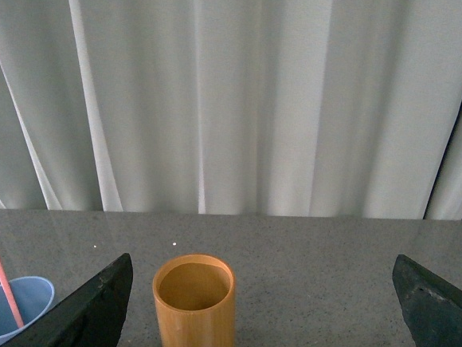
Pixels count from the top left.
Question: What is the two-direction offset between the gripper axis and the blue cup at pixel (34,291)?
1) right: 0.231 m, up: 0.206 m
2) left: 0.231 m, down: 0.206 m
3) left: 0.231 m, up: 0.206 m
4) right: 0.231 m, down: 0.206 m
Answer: 2)

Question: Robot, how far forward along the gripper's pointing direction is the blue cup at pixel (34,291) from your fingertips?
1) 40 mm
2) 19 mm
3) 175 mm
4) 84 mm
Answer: 3)

